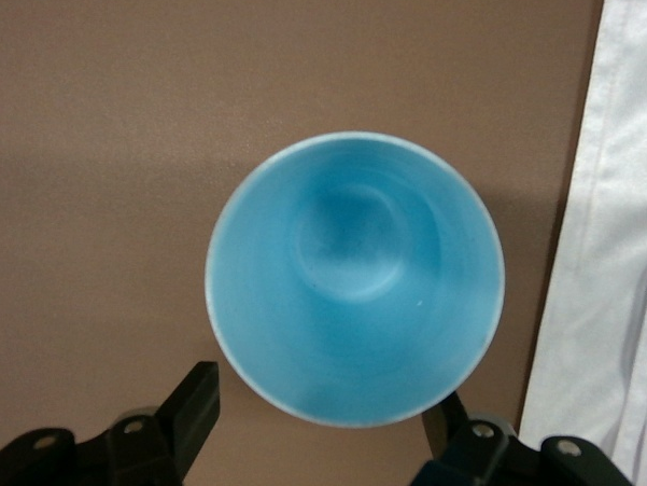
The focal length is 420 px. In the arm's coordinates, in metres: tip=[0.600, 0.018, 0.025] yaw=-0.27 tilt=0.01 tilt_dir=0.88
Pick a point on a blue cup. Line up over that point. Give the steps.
Blue cup: pixel (354, 273)
Spot straight below the gripper: (324, 361)
Error right in the image ≈ 0.014 m
Error up in the image ≈ 0.041 m
Image right, in the arm's axes = (cos(yaw), sin(yaw)) = (cos(-0.27), sin(-0.27)) = (0.964, -0.267)
Image up, in the arm's axes = (-sin(yaw), cos(yaw)) = (0.267, 0.964)
Move = error right · image right + error up · image up = 0.014 · (0.964, -0.267) + 0.041 · (0.267, 0.964) = (0.024, 0.036) m
Target = tip + move = (0.600, 0.018) + (0.024, 0.036) = (0.624, 0.054) m
Distance to move = √(0.024² + 0.036²) = 0.043 m
Lined up to begin with (within 0.02 m)? 0.043 ≥ 0.02, so no
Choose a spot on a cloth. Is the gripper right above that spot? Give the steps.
Cloth: pixel (607, 384)
Spot straight below the gripper: (324, 361)
Error right in the image ≈ 0.132 m
Error up in the image ≈ -0.013 m
Image right, in the arm's axes = (cos(yaw), sin(yaw)) = (cos(-0.27), sin(-0.27)) = (0.964, -0.267)
Image up, in the arm's axes = (-sin(yaw), cos(yaw)) = (0.267, 0.964)
Move = error right · image right + error up · image up = 0.132 · (0.964, -0.267) + (-0.013) · (0.267, 0.964) = (0.124, -0.048) m
Target = tip + move = (0.600, 0.018) + (0.124, -0.048) = (0.724, -0.030) m
Distance to move = √(0.124² + (-0.048)²) = 0.133 m
Lined up (within 0.02 m)? 0.133 ≥ 0.02, so no
